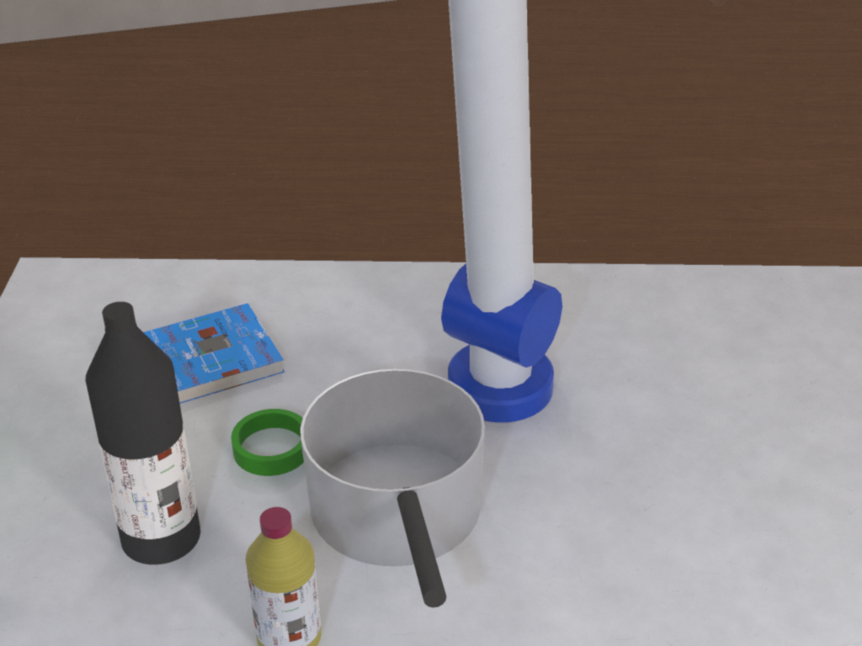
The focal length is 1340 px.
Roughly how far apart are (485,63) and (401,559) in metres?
0.53

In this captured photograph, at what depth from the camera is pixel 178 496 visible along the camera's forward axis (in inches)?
55.76

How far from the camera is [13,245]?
130.42 inches

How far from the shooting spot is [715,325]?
1.78 meters

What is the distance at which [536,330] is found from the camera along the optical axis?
157.6 centimetres

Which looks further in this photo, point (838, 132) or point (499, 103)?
point (838, 132)

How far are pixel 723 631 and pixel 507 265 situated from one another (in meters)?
0.46

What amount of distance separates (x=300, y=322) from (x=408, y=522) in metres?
0.53

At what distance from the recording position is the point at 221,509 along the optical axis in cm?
152.1

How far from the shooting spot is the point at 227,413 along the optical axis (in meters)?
1.65

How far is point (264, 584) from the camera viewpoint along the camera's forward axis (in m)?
1.28

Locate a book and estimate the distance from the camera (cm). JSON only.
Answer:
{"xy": [218, 352], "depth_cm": 171.8}

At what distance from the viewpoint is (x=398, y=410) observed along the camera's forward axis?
1567 millimetres

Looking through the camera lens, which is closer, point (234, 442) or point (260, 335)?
point (234, 442)

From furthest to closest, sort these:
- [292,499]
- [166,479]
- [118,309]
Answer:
[292,499] > [166,479] > [118,309]

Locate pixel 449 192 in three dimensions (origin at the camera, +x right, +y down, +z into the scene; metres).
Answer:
(0.049, -0.340, 3.485)

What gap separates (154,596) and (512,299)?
51.6cm

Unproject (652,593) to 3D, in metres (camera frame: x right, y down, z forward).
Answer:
(0.234, 0.285, 1.413)
